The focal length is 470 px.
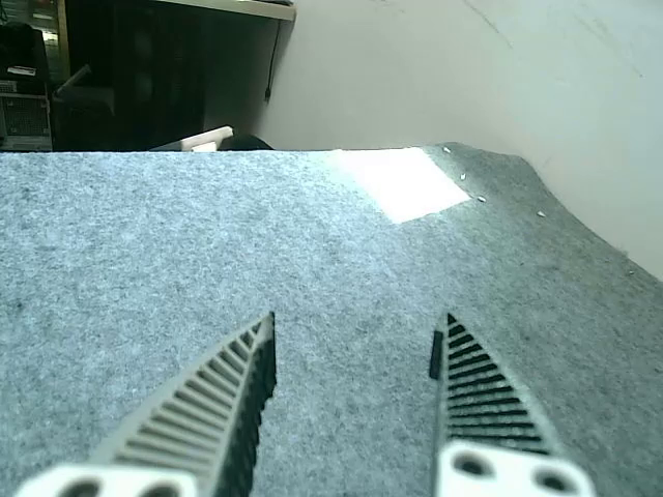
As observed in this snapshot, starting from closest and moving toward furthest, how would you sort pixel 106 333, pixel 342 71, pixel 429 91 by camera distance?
1. pixel 106 333
2. pixel 429 91
3. pixel 342 71

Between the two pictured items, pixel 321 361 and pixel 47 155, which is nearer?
pixel 321 361

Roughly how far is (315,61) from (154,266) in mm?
763

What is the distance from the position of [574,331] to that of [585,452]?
11.0cm

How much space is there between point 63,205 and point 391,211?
252 mm

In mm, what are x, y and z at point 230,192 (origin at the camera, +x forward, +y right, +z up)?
(369, -78, 47)

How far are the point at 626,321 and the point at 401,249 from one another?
0.193 meters

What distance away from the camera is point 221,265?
30.4 centimetres

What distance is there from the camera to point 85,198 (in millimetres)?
318

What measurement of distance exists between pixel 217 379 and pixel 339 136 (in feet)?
2.741

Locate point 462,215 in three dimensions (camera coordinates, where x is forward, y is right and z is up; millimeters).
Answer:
(444, 126, 34)

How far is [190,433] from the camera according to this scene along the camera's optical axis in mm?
86

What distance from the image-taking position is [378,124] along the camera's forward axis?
789 mm

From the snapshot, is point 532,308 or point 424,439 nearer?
point 424,439

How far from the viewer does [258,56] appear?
3.800ft

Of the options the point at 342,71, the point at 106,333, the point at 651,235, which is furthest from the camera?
the point at 342,71

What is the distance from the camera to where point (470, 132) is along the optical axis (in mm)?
625

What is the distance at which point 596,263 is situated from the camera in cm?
44.3

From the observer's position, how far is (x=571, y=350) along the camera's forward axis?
33.3cm

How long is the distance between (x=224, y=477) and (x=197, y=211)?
27.9 centimetres

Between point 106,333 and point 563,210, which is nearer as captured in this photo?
point 106,333

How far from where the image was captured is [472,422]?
8.8cm

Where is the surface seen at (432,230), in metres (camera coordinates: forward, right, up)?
(0.408, 0.090, 0.018)
